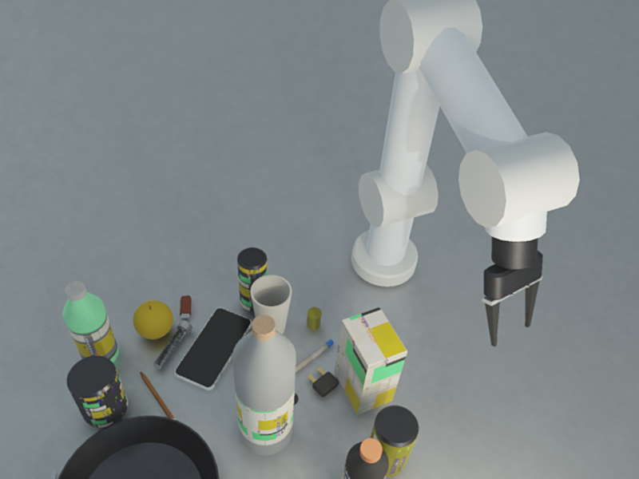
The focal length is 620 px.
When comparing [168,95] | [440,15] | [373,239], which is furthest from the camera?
[168,95]

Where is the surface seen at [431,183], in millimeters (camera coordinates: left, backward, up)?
(-200, -1100, 100)

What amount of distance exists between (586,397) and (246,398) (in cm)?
62.6

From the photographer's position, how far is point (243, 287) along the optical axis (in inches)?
44.45

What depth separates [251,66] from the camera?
1732mm

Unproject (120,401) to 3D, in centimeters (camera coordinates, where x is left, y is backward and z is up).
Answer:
(32.1, -99.5, -26.1)

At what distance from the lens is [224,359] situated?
1.100m

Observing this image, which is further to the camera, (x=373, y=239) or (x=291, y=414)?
(x=373, y=239)

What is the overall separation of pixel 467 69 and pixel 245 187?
2.291 ft

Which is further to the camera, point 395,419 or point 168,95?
point 168,95

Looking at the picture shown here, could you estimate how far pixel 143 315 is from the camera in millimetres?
1088

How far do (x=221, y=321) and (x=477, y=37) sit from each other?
0.660 meters

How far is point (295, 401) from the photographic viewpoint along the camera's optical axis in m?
1.061

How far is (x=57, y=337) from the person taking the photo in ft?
3.676

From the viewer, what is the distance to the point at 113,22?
1845mm

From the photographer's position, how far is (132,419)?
979mm

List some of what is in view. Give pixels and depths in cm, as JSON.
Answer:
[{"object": "can", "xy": [97, 390], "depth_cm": 93.7}, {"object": "bottle", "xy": [366, 461], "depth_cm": 85.6}, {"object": "bolt", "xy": [172, 343], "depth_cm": 110.3}, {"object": "box", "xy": [369, 360], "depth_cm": 93.6}]

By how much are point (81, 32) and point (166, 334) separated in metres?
1.104
